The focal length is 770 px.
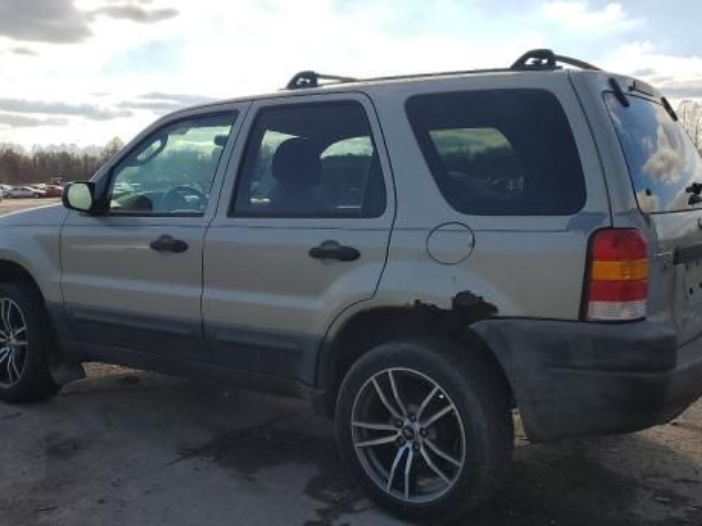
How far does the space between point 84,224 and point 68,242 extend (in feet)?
0.63

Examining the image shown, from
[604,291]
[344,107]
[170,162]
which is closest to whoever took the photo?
[604,291]

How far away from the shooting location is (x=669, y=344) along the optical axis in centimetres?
299

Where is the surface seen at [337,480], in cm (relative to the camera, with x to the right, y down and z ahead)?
(-7, 113, 394)

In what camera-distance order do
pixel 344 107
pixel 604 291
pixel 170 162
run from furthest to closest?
pixel 170 162 > pixel 344 107 > pixel 604 291

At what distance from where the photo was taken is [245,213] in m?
4.04

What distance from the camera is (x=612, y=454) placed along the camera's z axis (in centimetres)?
421

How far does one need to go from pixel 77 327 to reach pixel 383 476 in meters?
2.35

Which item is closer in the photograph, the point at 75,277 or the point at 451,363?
the point at 451,363

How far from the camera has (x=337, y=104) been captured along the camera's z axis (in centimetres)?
386

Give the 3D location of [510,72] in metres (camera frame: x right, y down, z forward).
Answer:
(0.70, -0.84, 3.40)

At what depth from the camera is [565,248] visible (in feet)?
9.90

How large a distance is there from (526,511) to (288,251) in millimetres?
1680

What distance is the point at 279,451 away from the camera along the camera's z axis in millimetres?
4366

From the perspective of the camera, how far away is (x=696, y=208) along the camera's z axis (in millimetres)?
3629

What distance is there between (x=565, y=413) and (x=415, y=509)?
32.7 inches

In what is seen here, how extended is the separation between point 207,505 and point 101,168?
2.22m

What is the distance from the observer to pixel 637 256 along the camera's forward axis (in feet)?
9.72

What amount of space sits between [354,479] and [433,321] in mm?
877

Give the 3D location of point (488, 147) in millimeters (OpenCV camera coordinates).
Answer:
(597, -499, 3323)

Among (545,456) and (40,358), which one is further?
(40,358)

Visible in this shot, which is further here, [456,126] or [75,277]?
[75,277]

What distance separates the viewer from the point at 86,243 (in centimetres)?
475
